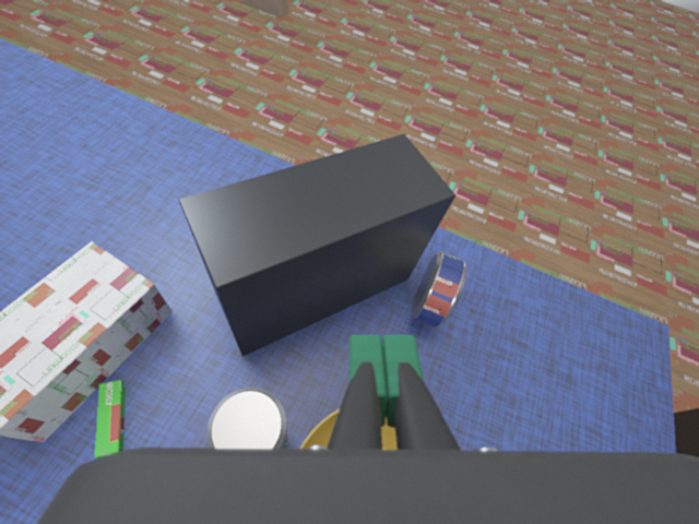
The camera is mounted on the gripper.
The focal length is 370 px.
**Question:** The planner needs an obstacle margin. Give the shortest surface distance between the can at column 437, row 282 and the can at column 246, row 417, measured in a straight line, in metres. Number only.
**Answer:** 0.18

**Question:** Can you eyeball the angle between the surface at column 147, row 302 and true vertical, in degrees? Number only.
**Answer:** 0

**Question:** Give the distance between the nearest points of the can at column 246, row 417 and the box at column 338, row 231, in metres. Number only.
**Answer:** 0.06

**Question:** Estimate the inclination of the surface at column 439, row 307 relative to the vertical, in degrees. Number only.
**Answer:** 33

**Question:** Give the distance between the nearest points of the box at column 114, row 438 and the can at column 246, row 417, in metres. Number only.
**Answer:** 0.10

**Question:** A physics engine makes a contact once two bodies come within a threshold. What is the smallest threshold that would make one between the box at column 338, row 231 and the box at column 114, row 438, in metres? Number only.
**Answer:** 0.11

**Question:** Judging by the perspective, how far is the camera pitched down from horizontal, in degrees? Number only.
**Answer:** 58

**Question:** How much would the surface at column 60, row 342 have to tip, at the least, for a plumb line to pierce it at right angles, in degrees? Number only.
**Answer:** 0

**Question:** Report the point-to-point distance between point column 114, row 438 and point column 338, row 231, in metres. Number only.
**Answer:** 0.28

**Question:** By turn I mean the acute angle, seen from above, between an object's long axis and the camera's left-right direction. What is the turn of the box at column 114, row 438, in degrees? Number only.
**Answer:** 75

